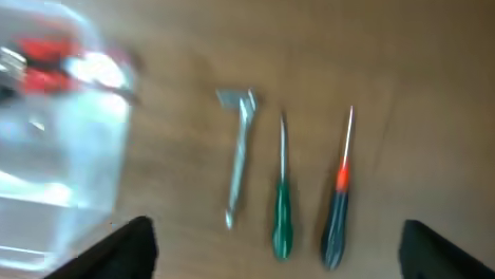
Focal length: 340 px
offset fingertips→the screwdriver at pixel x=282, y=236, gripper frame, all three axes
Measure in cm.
Right 0 cm, down 16 cm, forward 16 cm.
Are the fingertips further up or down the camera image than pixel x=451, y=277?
Up.
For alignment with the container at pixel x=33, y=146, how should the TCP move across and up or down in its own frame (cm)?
Left 24 cm, down 10 cm.
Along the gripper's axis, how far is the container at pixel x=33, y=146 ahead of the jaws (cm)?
21 cm.
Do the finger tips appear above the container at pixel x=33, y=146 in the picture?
No.
